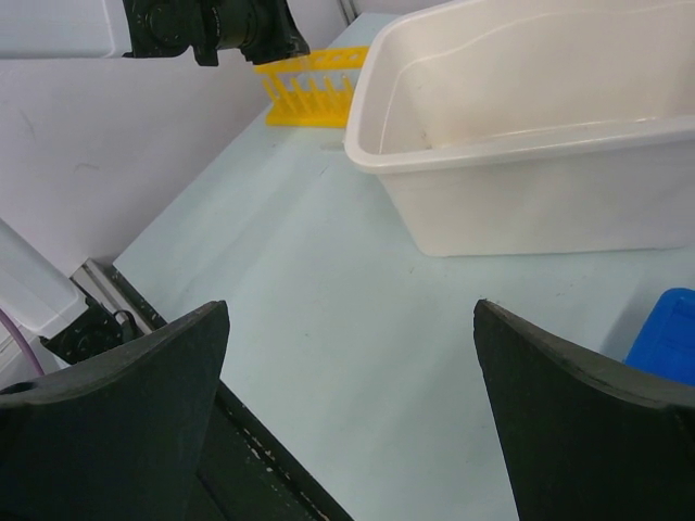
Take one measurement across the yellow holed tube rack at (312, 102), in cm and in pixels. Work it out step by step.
Actual size ≈ 11.2 cm
Edge pixels: (311, 53), (317, 126)
Apparent size = √((317 − 311)² + (126 − 53)²) = 73 px
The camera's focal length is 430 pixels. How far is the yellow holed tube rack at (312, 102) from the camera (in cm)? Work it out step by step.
Distance = focal length × actual size / apparent size = 430 × 11.2 / 73 = 66.0 cm
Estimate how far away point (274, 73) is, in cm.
70.6
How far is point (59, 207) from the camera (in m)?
0.678
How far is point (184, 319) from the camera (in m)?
0.122
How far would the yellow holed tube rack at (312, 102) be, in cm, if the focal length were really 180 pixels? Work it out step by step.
Distance = focal length × actual size / apparent size = 180 × 11.2 / 73 = 27.6 cm
